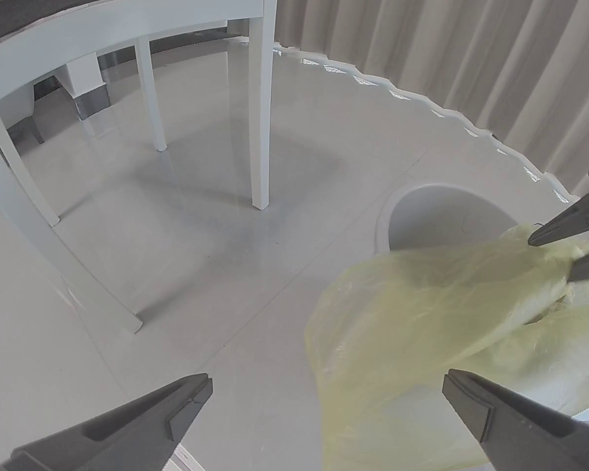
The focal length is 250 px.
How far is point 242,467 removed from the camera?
0.254 m

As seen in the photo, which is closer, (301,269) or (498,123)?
(301,269)

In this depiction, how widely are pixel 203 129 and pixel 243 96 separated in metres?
0.290

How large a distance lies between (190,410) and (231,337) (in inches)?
12.20

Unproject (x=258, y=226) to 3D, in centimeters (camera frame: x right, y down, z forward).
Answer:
(-7.3, -1.7, 51.1)

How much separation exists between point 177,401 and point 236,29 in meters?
2.276

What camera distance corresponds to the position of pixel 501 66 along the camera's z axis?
763 mm

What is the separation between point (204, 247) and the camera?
0.468m

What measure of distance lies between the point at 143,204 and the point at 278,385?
0.464 m

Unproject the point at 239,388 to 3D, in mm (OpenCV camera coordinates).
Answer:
(-81, 214, 322)

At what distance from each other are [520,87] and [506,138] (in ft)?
0.819

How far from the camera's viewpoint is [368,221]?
549 mm

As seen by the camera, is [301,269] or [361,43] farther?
[361,43]

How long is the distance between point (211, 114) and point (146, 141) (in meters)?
0.234

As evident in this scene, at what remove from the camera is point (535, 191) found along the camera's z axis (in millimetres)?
767

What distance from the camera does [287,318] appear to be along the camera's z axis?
39.5cm

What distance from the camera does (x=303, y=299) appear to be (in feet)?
1.380

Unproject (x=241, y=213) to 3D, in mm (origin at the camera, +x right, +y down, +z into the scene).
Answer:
(-110, -45, 529)

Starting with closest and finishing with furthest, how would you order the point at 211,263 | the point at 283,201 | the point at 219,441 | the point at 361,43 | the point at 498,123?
the point at 219,441, the point at 211,263, the point at 283,201, the point at 498,123, the point at 361,43

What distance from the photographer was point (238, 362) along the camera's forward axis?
1.134 feet

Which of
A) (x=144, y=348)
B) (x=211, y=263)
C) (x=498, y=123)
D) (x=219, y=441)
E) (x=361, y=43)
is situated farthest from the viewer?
(x=361, y=43)

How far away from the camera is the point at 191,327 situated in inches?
14.64

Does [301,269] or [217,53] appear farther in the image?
[217,53]
